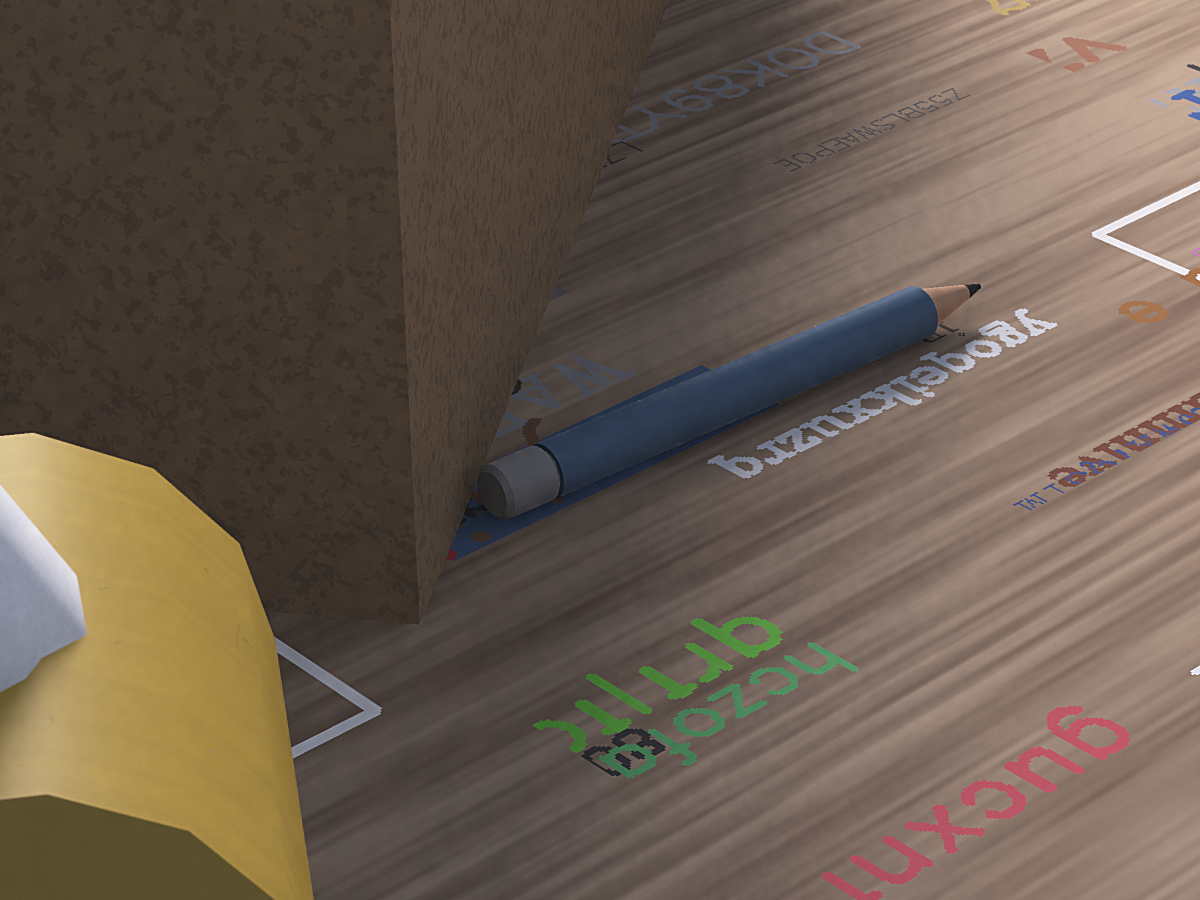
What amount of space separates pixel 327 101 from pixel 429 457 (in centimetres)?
6.9

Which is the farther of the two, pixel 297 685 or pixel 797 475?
pixel 797 475

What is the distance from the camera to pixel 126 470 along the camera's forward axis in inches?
12.54

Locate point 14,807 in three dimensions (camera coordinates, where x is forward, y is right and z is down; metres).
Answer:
(0.267, -0.047, 0.029)

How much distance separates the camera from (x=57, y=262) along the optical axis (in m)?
0.513

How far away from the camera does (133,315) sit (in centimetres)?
51.5

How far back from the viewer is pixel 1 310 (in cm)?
51.9

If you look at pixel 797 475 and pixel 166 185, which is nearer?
pixel 166 185

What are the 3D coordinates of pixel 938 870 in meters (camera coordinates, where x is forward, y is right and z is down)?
(0.479, 0.049, 0.061)

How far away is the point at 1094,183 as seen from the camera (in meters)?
0.672

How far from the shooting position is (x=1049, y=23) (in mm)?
743

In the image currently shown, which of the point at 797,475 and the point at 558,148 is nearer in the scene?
the point at 797,475

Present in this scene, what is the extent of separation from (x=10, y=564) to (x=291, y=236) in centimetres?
22.4

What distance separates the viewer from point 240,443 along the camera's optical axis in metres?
0.524

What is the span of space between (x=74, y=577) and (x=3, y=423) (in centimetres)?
23.9

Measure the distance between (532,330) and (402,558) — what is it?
0.097m

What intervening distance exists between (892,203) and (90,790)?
1.363ft

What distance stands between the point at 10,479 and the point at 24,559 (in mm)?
25

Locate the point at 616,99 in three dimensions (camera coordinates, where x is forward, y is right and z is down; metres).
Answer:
(0.692, 0.003, -0.073)

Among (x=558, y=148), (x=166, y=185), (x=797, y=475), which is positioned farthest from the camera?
(x=558, y=148)

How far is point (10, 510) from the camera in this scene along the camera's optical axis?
290 millimetres

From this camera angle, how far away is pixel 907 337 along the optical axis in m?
0.608

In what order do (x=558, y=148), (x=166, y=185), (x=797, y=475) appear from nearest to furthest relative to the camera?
(x=166, y=185)
(x=797, y=475)
(x=558, y=148)
